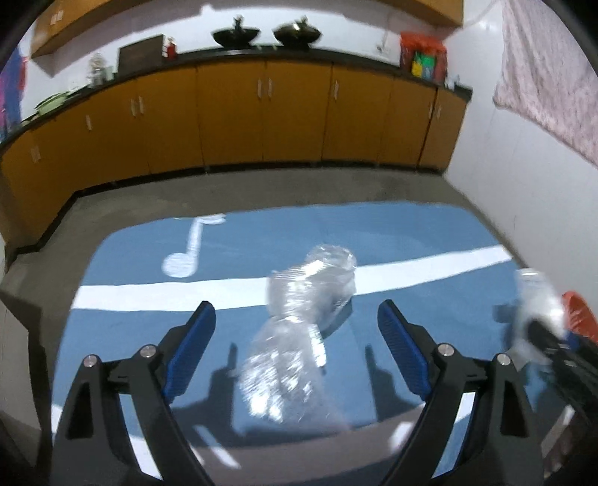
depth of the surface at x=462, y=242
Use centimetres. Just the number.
24.5

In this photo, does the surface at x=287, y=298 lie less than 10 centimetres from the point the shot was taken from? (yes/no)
no

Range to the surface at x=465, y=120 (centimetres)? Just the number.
126.4

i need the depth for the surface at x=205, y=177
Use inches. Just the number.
52.1

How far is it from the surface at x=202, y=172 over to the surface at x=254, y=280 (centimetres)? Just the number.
140.5

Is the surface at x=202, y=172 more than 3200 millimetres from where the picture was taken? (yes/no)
no

